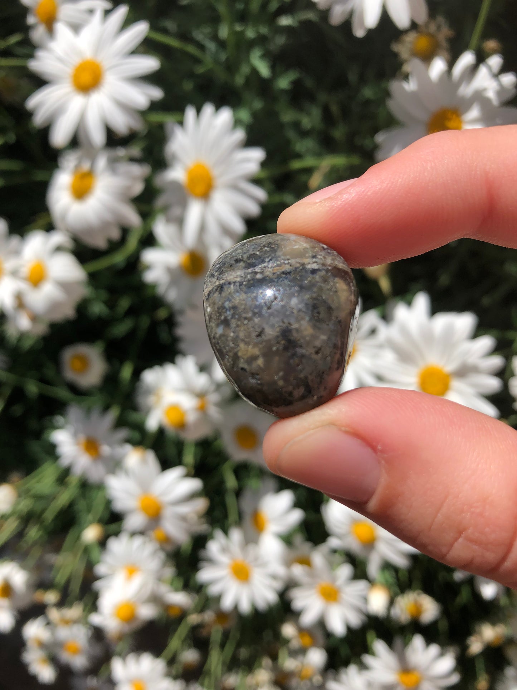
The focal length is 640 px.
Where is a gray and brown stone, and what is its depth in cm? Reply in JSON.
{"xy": [282, 320], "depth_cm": 9.7}
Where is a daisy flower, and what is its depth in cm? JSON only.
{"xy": [210, 177], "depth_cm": 17.3}
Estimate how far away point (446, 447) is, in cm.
10.5
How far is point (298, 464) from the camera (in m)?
0.104
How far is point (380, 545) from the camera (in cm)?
17.7
